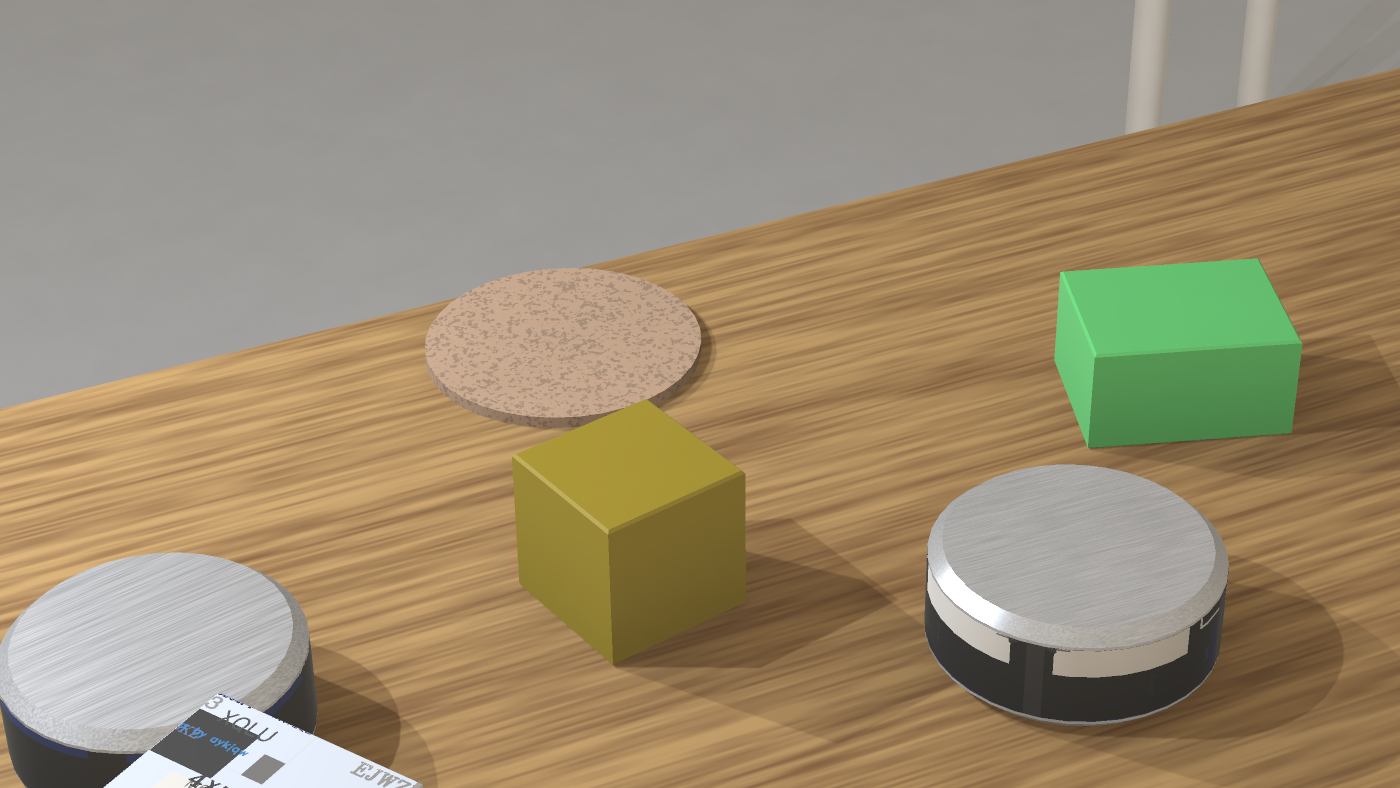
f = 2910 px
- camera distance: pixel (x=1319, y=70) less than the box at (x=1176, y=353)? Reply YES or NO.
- NO
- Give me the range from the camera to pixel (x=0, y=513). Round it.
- Around 90 centimetres.
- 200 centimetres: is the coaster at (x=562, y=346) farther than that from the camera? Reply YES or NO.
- NO
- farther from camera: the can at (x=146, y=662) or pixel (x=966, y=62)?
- Looks like pixel (x=966, y=62).
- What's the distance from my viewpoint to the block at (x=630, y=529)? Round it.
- Roughly 81 centimetres from the viewpoint.
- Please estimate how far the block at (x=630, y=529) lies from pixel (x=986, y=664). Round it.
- Around 11 centimetres, point to point.
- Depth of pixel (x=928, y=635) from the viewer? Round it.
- Approximately 83 centimetres.
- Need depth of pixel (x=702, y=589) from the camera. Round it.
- Its depth is about 84 centimetres.
